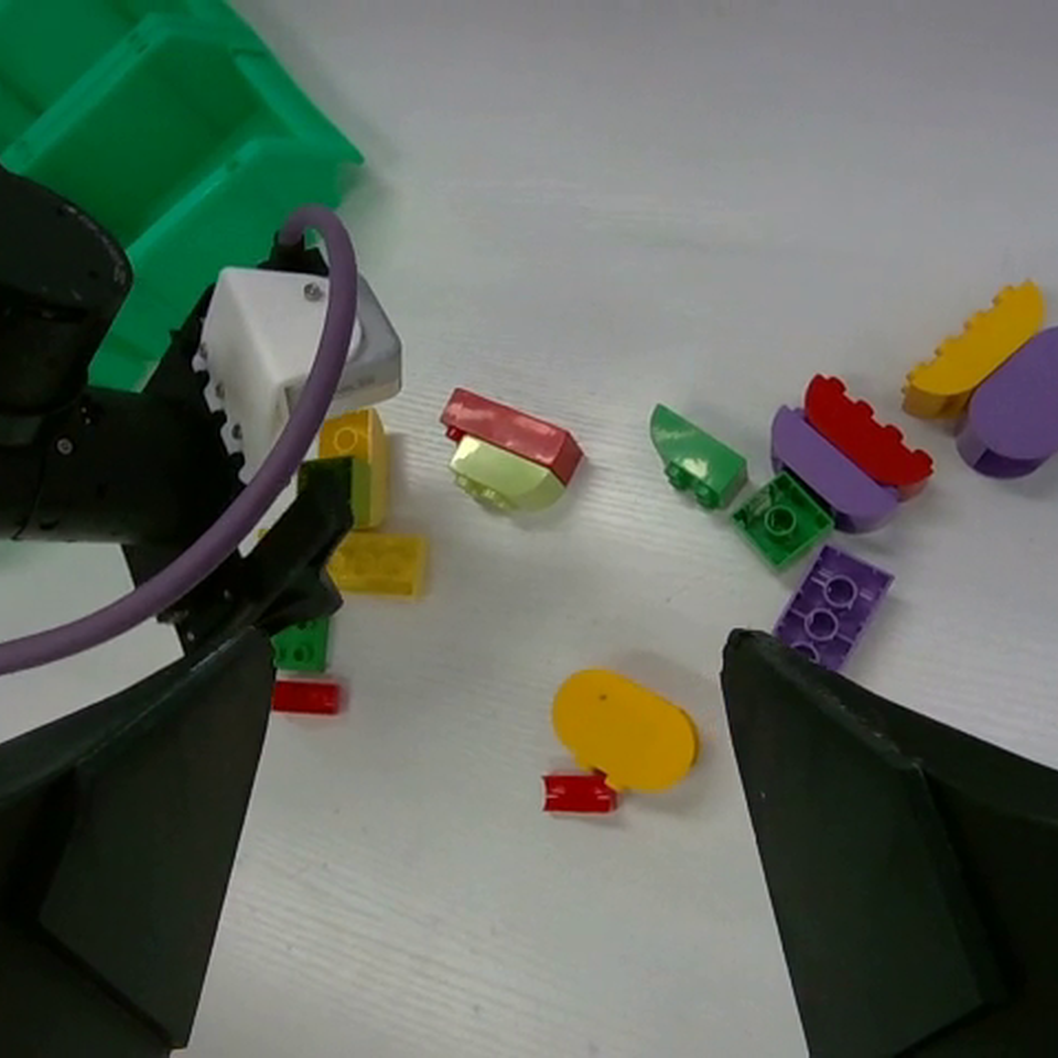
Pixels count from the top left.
From the viewpoint of someone looking back toward the camera, is the green brick at (x=781, y=519) on their right or left?
left
Nudge the yellow rounded lego at (x=620, y=728) a little leftward in the picture: are the green brick at (x=781, y=519) and the yellow rounded lego at (x=620, y=728) then further apart or closer together?
further apart
From the camera's view, would pushing the yellow brick at (x=375, y=563) on its left side make it slide toward the yellow rounded lego at (x=620, y=728)?
yes
If this photo were flipped upside down, would the yellow rounded lego at (x=620, y=728) appear above the green brick at (x=781, y=519)?
yes
